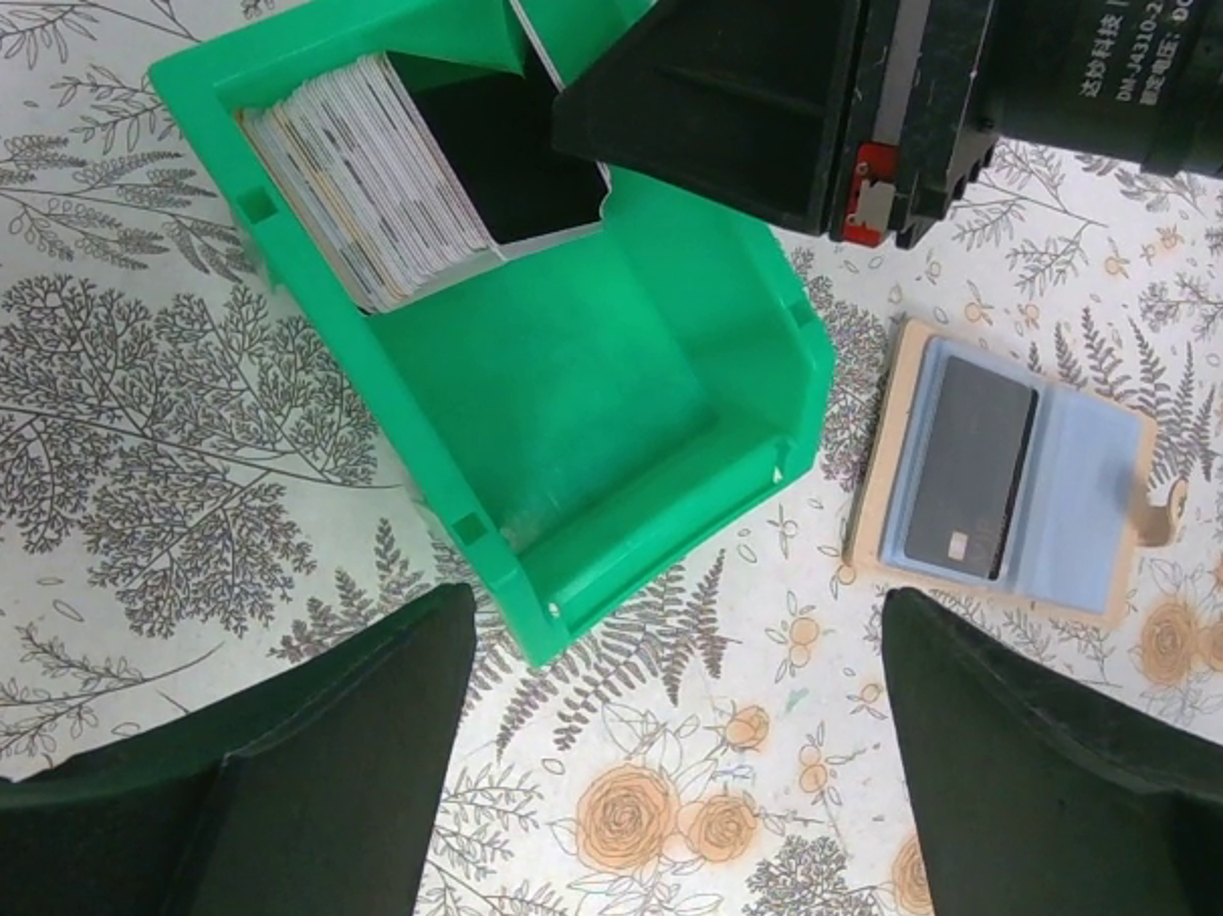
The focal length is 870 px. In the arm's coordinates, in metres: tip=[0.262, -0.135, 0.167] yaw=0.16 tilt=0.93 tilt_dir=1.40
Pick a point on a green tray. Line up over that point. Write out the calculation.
Green tray: pixel (590, 388)
Going straight down, the gripper lands at: (498, 542)
Offset right in the picture: about 0.032 m
Offset up in the picture: about 0.054 m
Picture right, in the arm's axes = (cos(yaw), sin(yaw)) = (cos(0.16), sin(0.16)) = (0.987, 0.159)
Picture up, in the arm's axes = (-sin(yaw), cos(yaw)) = (-0.159, 0.987)
Move = offset right * picture right + offset up * picture up = 0.032 * (0.987, 0.159) + 0.054 * (-0.159, 0.987) = (0.023, 0.058) m
Goal = tip + move = (0.262, -0.135) + (0.023, 0.058) = (0.285, -0.077) m
Distance to move = sqrt(0.023^2 + 0.058^2) = 0.062 m
Already lined up (within 0.02 m)? 0.062 >= 0.02, so no
